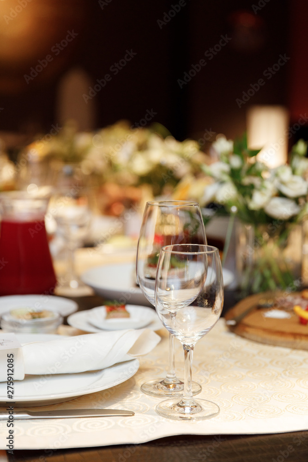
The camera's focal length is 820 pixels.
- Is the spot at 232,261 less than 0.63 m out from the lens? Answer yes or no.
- no
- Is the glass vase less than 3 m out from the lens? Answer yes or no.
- yes
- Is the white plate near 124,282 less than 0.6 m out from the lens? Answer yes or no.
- no
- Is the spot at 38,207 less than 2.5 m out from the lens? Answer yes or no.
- yes
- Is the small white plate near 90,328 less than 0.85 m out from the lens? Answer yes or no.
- no
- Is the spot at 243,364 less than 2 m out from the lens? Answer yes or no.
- yes
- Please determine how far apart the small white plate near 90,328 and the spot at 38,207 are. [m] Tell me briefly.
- Roughly 0.30 m in a straight line.
